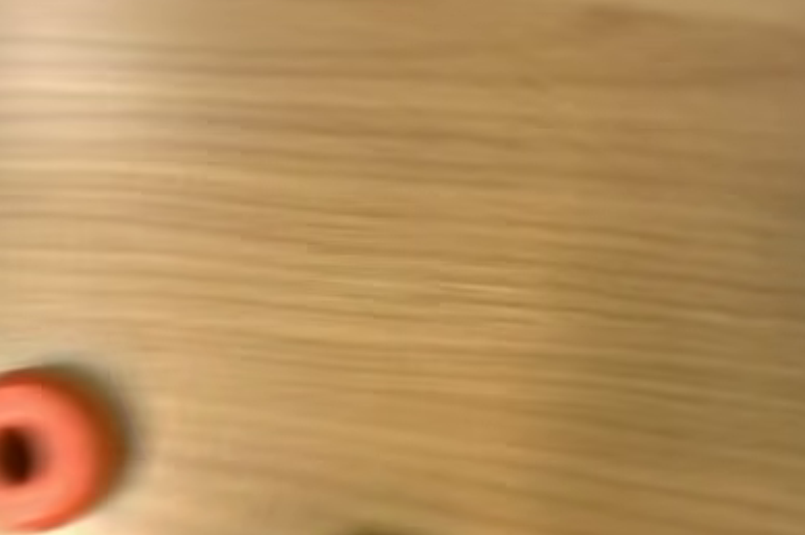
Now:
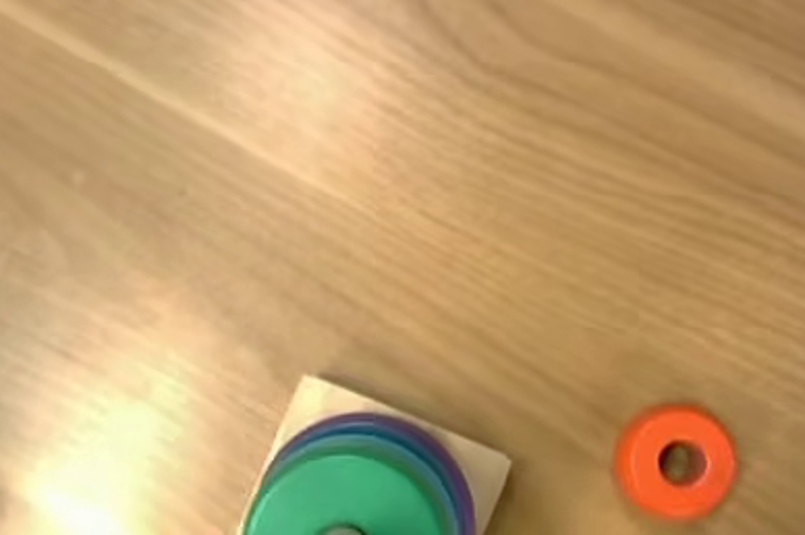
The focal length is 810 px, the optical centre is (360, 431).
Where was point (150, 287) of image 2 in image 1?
out of view
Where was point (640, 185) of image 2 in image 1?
out of view
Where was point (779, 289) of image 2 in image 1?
[77, 160]
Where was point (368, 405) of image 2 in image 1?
out of view
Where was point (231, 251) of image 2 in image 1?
out of view
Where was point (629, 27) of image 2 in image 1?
out of view
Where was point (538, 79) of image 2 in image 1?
out of view
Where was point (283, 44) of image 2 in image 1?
out of view
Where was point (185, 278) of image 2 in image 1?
out of view
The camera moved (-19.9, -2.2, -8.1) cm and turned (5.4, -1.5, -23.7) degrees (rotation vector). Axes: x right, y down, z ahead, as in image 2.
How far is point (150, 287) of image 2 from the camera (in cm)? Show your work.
Same point in image 1: out of view, so can't triangulate
Depth by eye ≈ 32.2 cm
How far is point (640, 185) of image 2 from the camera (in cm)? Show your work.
Same point in image 1: out of view, so can't triangulate
Depth by eye ≈ 30.9 cm
